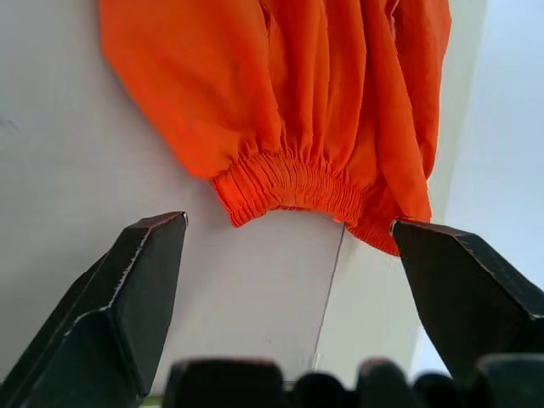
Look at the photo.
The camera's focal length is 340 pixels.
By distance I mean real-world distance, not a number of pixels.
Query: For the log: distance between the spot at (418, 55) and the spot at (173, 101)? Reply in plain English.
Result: The direct distance between the spot at (418, 55) and the spot at (173, 101) works out to 16.3 centimeters.
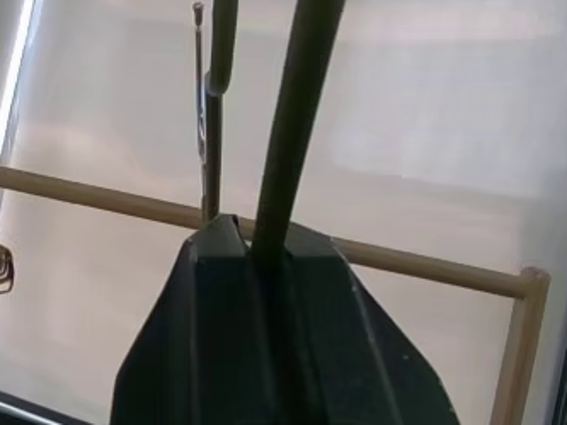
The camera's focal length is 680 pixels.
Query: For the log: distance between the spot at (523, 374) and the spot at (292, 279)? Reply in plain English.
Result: The direct distance between the spot at (523, 374) and the spot at (292, 279) works out to 80.4 centimeters.
